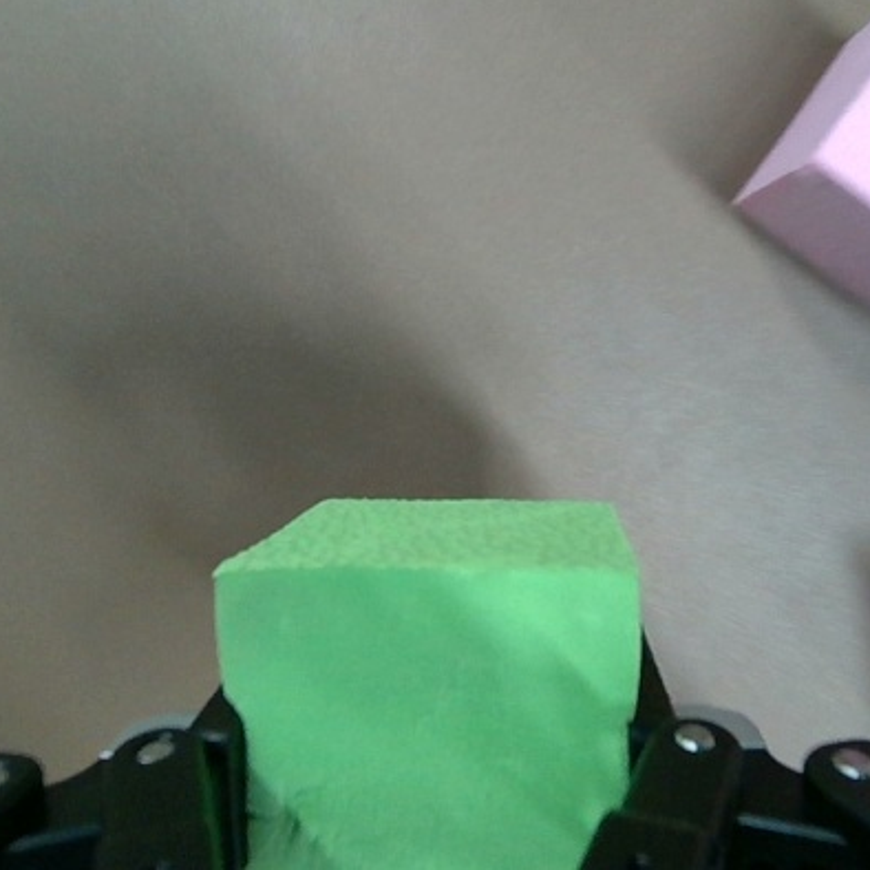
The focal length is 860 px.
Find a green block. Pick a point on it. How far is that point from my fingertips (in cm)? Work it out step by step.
Where the fingertips would meet: at (452, 654), depth: about 16.4 cm
Green block: at (431, 659), depth: about 11.8 cm
Ahead = object depth - fingertip depth = 11.8 - 16.4 = -4.6 cm
Right of the fingertips: about 0.0 cm
Down from the fingertips: about -1.6 cm
Total distance = sqrt(ahead^2 + right^2 + down^2) = sqrt((-4.6)^2 + 0.0^2 + (-1.6)^2) = 4.9 cm
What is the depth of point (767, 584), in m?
0.23
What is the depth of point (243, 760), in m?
0.12
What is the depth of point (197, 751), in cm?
11.2
